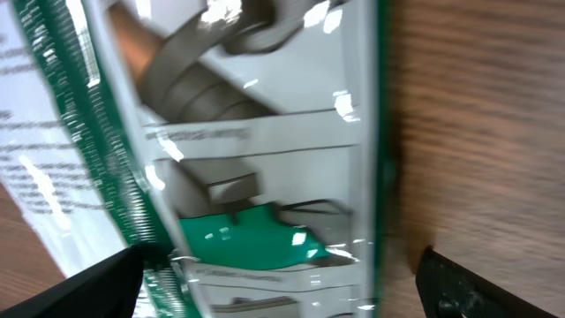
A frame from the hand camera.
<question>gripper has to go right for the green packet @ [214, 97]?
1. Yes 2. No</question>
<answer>2</answer>
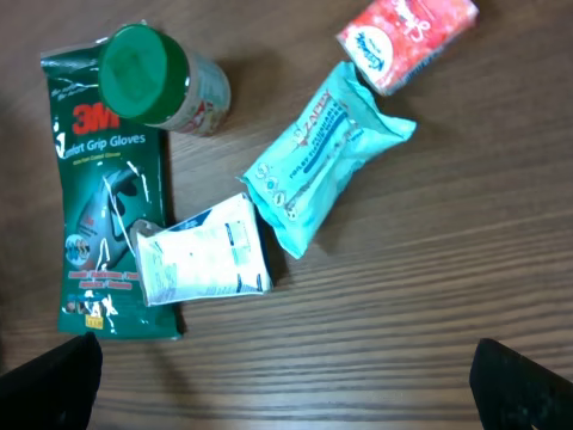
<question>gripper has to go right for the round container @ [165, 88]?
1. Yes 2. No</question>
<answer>2</answer>
